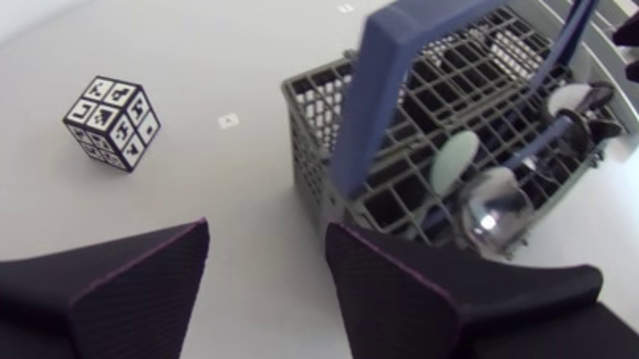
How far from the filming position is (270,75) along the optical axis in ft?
1.225

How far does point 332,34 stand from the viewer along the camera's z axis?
16.22 inches

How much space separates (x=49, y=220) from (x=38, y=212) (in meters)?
0.019

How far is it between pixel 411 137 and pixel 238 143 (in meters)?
0.186

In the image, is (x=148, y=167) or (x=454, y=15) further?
(x=148, y=167)

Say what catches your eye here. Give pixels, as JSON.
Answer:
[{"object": "basket", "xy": [322, 142]}]

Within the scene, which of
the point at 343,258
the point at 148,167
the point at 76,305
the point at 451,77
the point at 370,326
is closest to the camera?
the point at 76,305

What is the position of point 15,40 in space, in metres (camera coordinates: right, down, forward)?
(-0.517, -0.227, 0.417)

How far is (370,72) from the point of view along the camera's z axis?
0.373 ft

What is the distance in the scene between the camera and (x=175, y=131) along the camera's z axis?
1.088 feet

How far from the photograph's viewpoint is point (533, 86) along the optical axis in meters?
0.206

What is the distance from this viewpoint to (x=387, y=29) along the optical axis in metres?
0.098

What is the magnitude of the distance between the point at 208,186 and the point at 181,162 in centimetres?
3.8

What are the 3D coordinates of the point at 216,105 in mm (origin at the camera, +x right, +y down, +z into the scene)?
(-104, -75, 350)

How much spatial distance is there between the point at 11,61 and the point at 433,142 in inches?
23.67

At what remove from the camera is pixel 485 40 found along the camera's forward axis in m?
0.237

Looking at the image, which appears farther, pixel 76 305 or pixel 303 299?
pixel 303 299

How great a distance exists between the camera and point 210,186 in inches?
11.97
